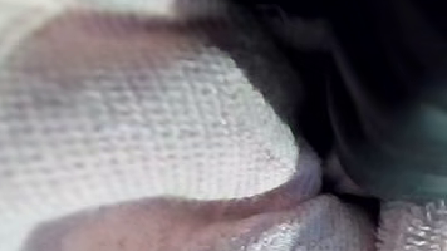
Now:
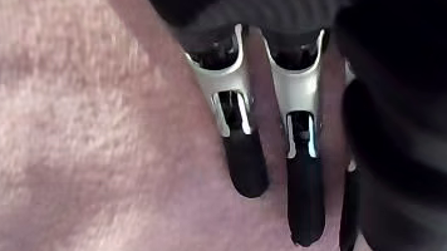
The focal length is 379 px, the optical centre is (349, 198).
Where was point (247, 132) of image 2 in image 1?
moved
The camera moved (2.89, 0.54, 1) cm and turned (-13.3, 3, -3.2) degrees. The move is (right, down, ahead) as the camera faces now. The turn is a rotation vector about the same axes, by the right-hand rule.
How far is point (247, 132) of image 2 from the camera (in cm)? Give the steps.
Match in image 1: it moved, so can't triangulate
Depth by eye ≈ 12.7 cm
